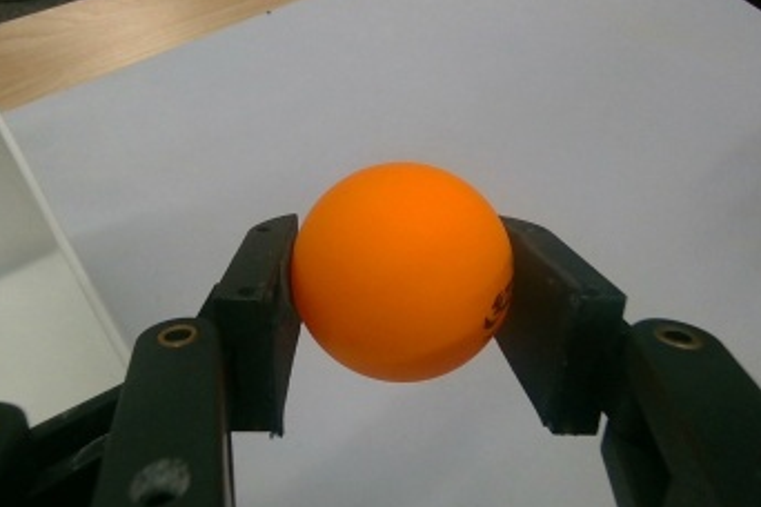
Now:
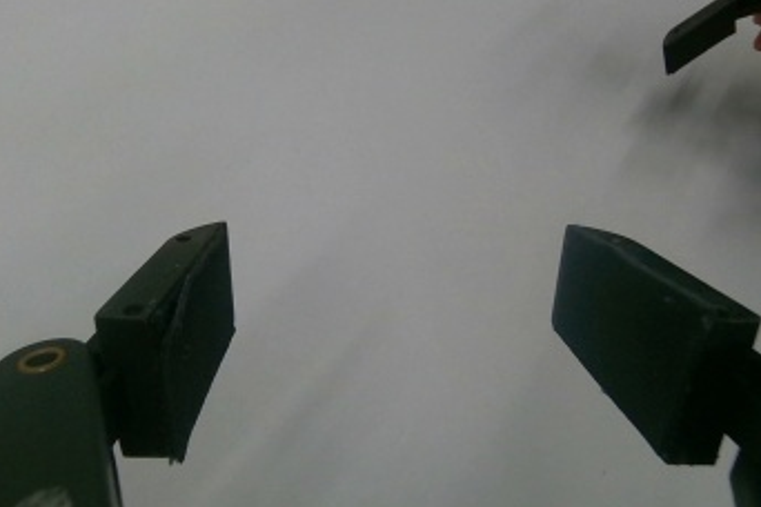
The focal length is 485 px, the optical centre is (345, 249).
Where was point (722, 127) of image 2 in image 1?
out of view
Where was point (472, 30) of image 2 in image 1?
[676, 161]
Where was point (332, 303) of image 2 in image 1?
[534, 420]
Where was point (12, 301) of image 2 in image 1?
[297, 366]
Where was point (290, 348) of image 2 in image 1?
[499, 452]
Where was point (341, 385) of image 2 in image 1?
[537, 495]
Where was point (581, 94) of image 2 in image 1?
out of view
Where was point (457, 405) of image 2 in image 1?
out of view
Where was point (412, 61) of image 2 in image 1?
[617, 189]
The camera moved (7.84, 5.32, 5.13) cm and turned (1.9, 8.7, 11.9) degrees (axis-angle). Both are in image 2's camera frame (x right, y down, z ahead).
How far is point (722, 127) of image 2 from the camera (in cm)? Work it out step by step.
In image 1: out of view, so can't triangulate
Estimated depth ≈ 30.0 cm
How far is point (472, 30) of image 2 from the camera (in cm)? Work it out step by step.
In image 1: (676, 161)
Lens distortion: small
Corrected for the turn = (676, 161) rotated by (-1.9, -8.7, -11.9) degrees = (555, 131)
Disparity in y = 131 − 30 = 101 px
Pixels from centre = 131 − 249 = -118 px
Depth = (focal length × move down − pixels from centre × move ahead) ÷ disparity = (485 × 5.32 − (-118) × 5.13) ÷ 101 = (2580.2 − (-605.34)) ÷ 101 = 3185.54 ÷ 101 = 31.5 cm
